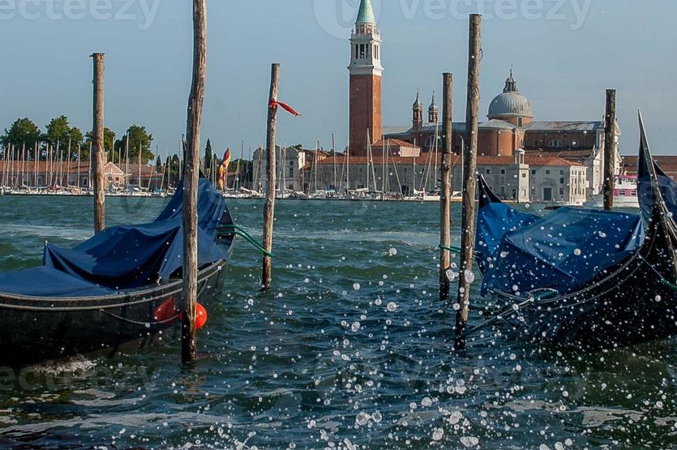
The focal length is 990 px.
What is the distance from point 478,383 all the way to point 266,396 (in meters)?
1.82

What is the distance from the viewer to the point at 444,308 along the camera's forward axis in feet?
44.2

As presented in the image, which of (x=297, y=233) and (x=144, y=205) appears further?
(x=144, y=205)

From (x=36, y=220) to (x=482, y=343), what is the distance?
3346 cm

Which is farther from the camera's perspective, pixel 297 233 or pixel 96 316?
pixel 297 233

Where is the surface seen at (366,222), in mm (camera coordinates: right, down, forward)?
(1273, -107, 44170)

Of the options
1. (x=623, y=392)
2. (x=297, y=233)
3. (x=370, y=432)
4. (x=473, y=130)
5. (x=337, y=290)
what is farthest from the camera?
(x=297, y=233)

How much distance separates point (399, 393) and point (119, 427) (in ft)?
7.50

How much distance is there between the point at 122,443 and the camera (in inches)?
246

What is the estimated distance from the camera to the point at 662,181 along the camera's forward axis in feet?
42.2

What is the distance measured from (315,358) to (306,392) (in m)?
1.64

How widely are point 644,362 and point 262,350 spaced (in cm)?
374

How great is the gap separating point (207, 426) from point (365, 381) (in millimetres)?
1983

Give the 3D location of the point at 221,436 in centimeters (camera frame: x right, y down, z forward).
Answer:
(-75, 137, 651)

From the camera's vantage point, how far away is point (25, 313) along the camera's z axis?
7.98 metres

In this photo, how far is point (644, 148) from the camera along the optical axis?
8.40m

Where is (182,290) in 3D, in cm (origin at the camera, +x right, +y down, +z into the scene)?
(-138, 58, 896)

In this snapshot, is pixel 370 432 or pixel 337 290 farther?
pixel 337 290

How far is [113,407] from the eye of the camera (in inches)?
291

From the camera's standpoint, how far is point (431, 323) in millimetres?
12063

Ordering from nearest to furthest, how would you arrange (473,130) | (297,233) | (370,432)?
(370,432)
(473,130)
(297,233)

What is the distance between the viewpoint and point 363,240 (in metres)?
30.0

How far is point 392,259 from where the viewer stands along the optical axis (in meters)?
22.3
